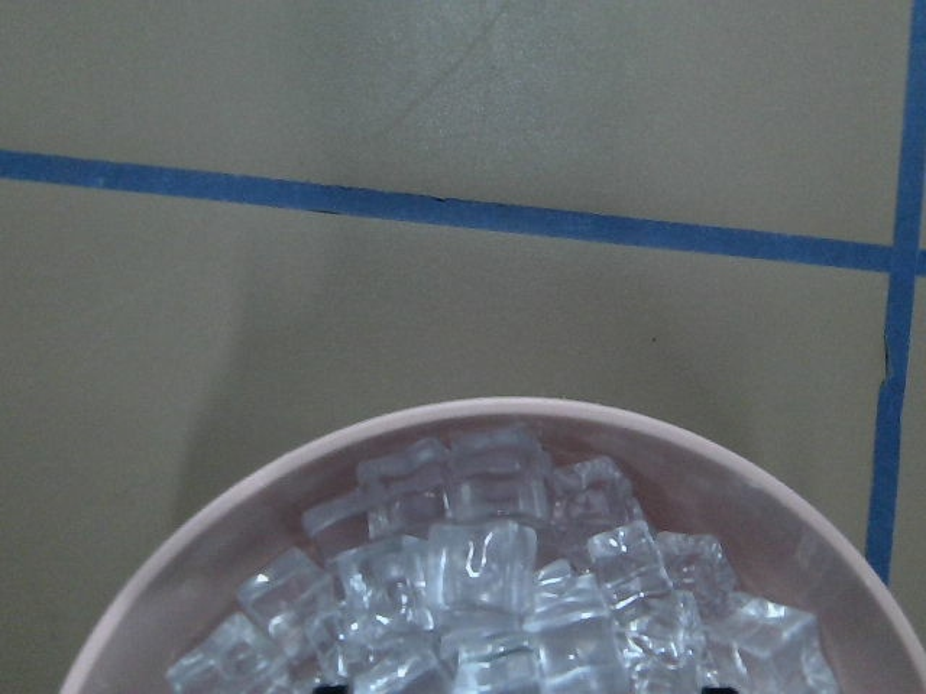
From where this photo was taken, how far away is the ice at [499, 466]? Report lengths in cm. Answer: roughly 17.8 centimetres
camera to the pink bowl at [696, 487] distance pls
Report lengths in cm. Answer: roughly 16.9 centimetres
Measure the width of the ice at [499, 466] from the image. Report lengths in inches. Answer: roughly 1.0 inches
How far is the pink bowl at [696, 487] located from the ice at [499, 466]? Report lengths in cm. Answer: roughly 5.0 centimetres
